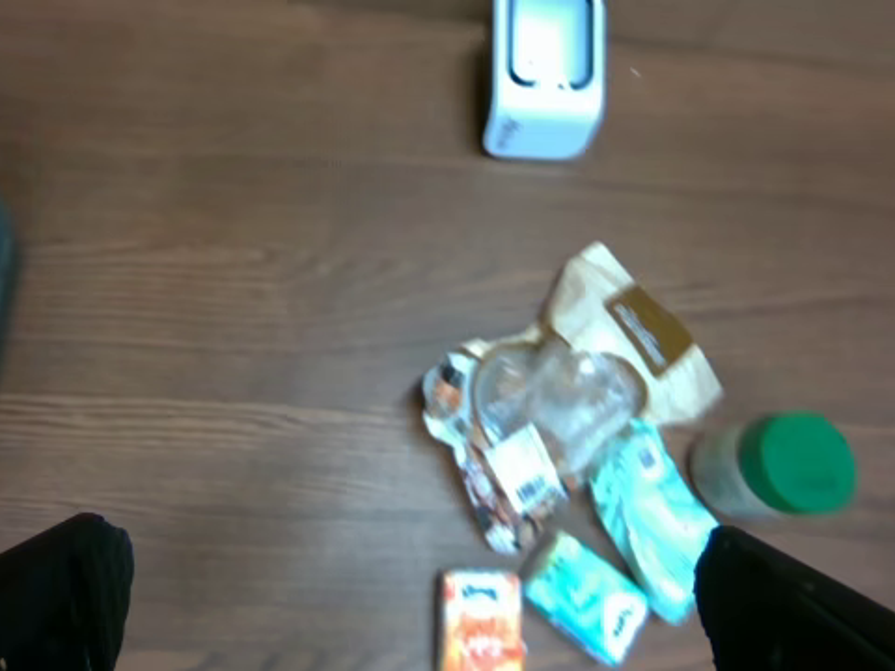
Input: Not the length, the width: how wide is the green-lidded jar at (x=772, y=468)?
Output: 63 mm or so.
